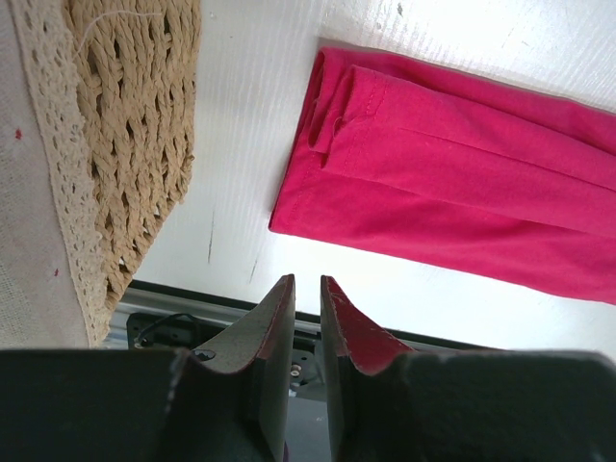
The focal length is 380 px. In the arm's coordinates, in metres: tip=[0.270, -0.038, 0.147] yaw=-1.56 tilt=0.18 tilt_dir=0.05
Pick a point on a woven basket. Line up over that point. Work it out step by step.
Woven basket: pixel (136, 62)
Going straight down, the gripper lands at: (309, 146)
Error right in the picture ≈ -0.066 m
Error up in the picture ≈ 0.068 m
Picture right, in the arm's axes = (cos(yaw), sin(yaw)) = (cos(-1.56), sin(-1.56)) = (0.011, -1.000)
Picture up, in the arm's axes = (-sin(yaw), cos(yaw)) = (1.000, 0.011)
Move = error right × picture right + error up × picture up = -0.066 × (0.011, -1.000) + 0.068 × (1.000, 0.011) = (0.067, 0.067) m
New position = tip + move = (0.270, -0.038) + (0.067, 0.067) = (0.337, 0.029) m
Length of the move = √(0.067² + 0.067²) = 0.095 m
Lined up before moving (within 0.02 m)? 0.095 ≥ 0.02, so no
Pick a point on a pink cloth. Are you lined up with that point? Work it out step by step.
Pink cloth: pixel (424, 163)
Going straight down, the gripper lands at: (309, 146)
Error right in the picture ≈ 0.073 m
Error up in the picture ≈ -0.010 m
Picture right, in the arm's axes = (cos(yaw), sin(yaw)) = (cos(-1.56), sin(-1.56)) = (0.011, -1.000)
Picture up, in the arm's axes = (-sin(yaw), cos(yaw)) = (1.000, 0.011)
Move = error right × picture right + error up × picture up = 0.073 × (0.011, -1.000) + (-0.010) × (1.000, 0.011) = (-0.009, -0.073) m
New position = tip + move = (0.270, -0.038) + (-0.009, -0.073) = (0.261, -0.111) m
Length of the move = √((-0.009)² + (-0.073)²) = 0.074 m
Lined up (within 0.02 m)? 0.074 ≥ 0.02, so no
